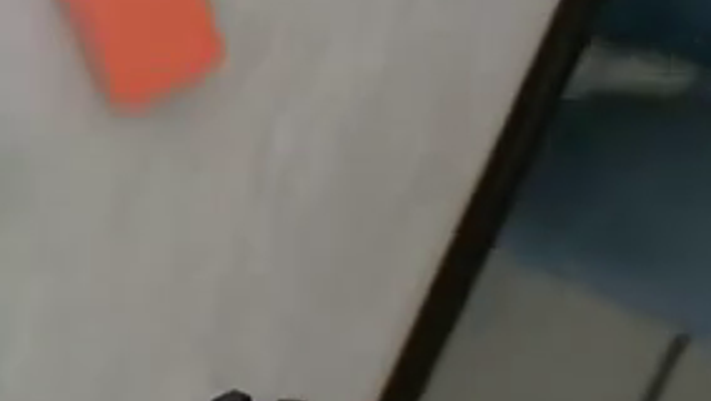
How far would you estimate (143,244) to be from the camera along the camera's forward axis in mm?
218

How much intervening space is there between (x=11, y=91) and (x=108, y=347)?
7.6 cm

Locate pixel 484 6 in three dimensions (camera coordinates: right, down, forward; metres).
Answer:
(0.037, -0.059, 0.268)

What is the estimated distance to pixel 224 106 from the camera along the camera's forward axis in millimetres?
222

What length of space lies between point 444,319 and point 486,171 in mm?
53

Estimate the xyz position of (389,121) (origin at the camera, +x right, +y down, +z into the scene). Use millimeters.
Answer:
(9, -23, 257)

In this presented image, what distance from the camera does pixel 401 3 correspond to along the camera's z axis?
24.9cm

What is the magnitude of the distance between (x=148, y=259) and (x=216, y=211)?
24 mm

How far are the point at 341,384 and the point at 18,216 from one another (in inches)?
5.07

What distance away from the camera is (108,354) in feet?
0.720

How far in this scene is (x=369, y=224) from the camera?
0.866 feet

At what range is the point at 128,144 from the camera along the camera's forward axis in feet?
0.682

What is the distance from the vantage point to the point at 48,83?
0.628ft

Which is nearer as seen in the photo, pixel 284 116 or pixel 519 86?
pixel 284 116

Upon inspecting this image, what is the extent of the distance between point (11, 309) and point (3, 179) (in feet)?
0.116

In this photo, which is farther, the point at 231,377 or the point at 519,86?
the point at 519,86

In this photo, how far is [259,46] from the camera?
0.736 ft

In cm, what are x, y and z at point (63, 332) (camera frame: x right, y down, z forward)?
(-7.9, 3.5, 21.0)

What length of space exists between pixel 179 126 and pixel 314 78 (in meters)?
0.044

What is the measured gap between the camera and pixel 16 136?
18.9cm
